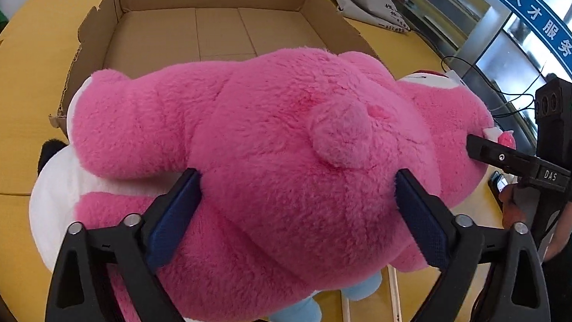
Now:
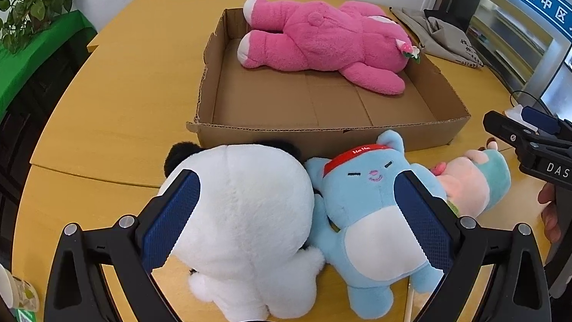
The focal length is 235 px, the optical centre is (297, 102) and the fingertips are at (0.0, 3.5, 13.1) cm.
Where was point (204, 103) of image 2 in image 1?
[73, 87]
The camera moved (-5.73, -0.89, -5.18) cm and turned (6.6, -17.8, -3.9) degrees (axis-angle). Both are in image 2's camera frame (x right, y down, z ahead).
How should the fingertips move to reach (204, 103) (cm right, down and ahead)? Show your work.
Match in image 1: (73, 87)
Lens distortion: too large to triangulate
Estimated depth ≈ 30.5 cm
Right of the camera ≈ -12.8 cm
Down from the camera ≈ 0.1 cm
Offset = (right, down, depth) − fingertips = (-12.8, 0.1, 30.5) − (0.0, 3.5, 13.1) = (-12.8, -3.4, 17.4) cm
If I closed now, would that point be between the fingertips? no
